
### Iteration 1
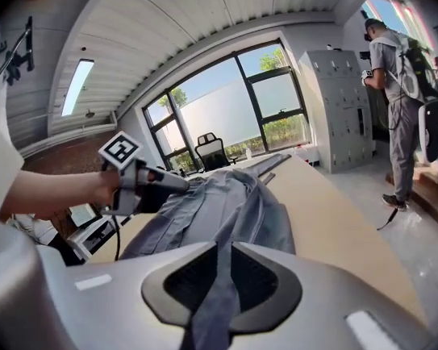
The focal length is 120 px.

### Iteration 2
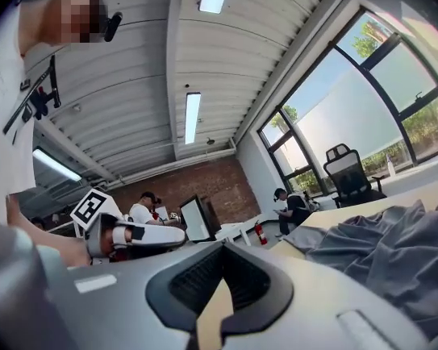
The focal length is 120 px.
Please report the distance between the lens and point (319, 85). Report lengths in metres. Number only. 1.47
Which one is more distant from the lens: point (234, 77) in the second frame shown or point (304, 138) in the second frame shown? point (304, 138) in the second frame shown
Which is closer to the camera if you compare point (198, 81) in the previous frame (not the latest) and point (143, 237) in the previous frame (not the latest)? point (143, 237) in the previous frame (not the latest)
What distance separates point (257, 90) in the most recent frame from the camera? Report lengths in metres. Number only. 2.19
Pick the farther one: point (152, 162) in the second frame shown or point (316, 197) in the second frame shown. point (152, 162) in the second frame shown
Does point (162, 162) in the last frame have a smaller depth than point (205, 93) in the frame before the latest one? No.
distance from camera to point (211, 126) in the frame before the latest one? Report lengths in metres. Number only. 2.56
